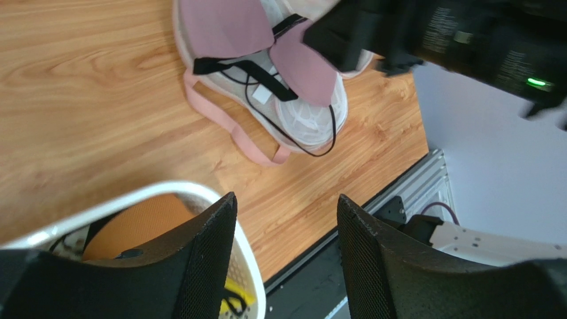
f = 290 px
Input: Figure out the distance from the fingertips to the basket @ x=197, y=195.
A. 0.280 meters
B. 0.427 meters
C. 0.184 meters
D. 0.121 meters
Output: C.
